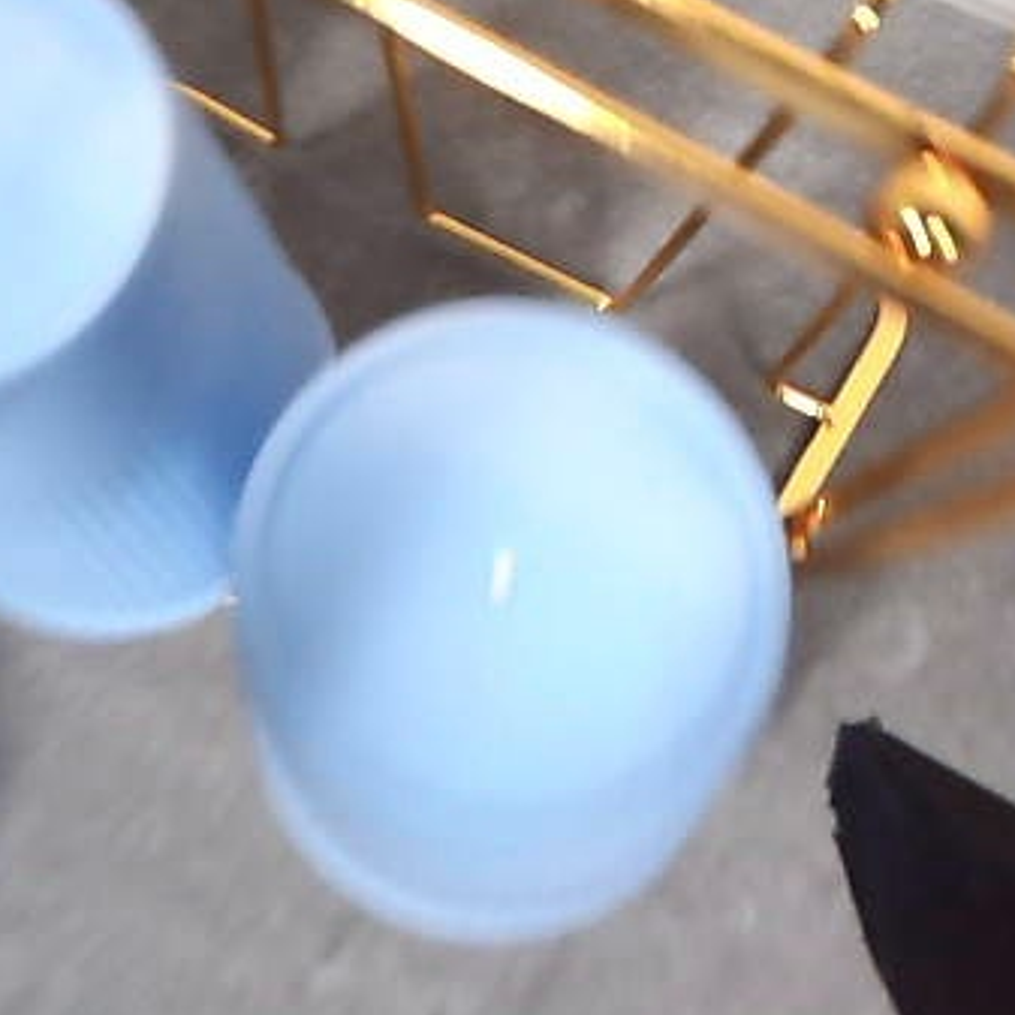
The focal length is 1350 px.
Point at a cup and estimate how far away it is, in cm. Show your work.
Pixel: (513, 570)
Endpoints: (512, 299), (512, 938)
Span in the image = 938 - 299 = 639 px
Actual span ≈ 6.4 cm
Distance from the camera = focal length · actual span / span in the image = 1350 · 6.4 / 639 = 13.5 cm
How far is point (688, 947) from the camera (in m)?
0.264
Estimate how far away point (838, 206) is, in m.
0.279
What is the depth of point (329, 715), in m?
0.137
